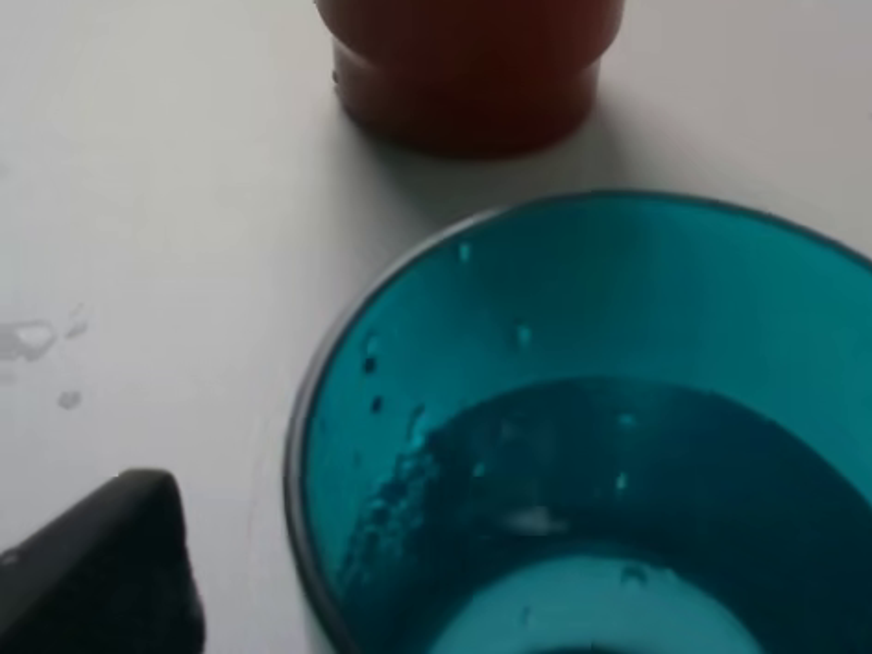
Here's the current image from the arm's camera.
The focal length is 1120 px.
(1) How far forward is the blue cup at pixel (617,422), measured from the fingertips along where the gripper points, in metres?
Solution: Estimated 0.027 metres.
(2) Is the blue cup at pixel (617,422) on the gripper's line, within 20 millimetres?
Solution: yes
